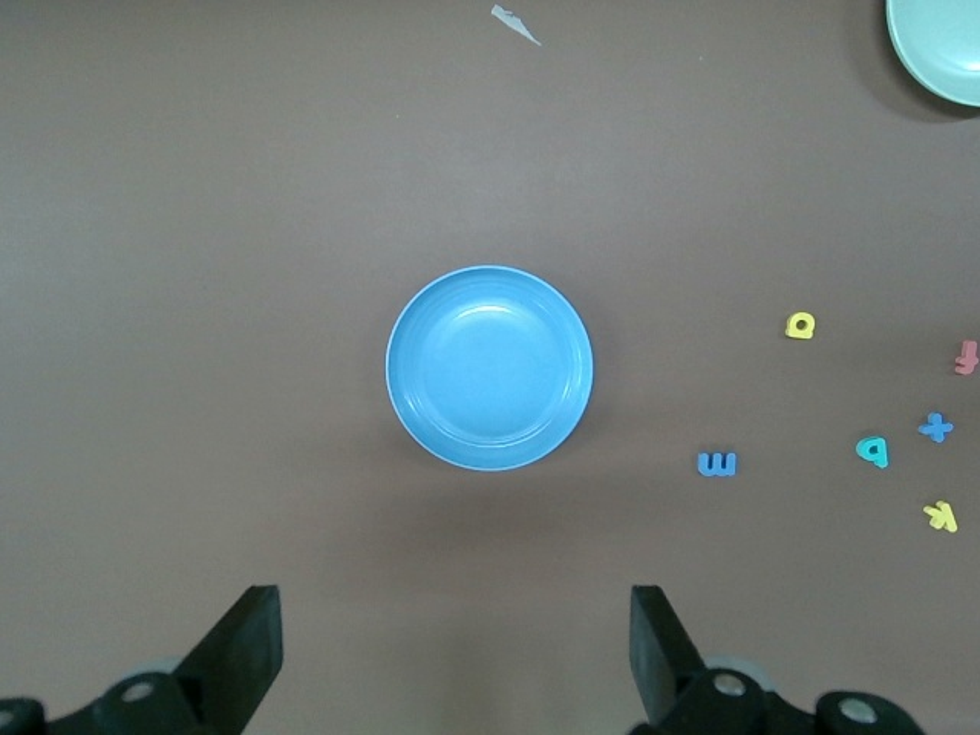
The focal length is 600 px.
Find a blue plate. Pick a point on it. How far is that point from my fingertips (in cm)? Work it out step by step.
Where the fingertips would meet: pixel (457, 598), depth ≈ 16.4 cm
Blue plate: pixel (490, 368), depth ≈ 58.5 cm
Ahead = object depth − fingertip depth = 58.5 − 16.4 = 42.1 cm
Right of the fingertips ≈ 0.6 cm
Down from the fingertips ≈ -6.8 cm
Straight-line distance = √(ahead² + right² + down²) = √(42.1² + 0.6² + (-6.8)²) = 42.6 cm
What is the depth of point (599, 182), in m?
0.563
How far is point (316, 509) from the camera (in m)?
0.614
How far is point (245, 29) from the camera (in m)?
0.548
